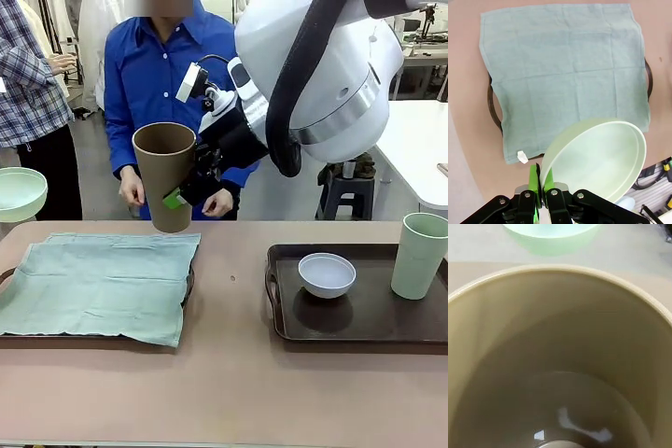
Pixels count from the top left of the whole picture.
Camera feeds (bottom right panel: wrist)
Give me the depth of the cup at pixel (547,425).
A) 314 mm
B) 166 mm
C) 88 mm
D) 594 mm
B)
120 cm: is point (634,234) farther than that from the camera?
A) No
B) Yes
B)
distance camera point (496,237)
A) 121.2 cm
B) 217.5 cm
B)
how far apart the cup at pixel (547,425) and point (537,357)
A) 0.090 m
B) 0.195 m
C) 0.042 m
C)
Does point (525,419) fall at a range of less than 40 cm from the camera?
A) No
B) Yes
B)
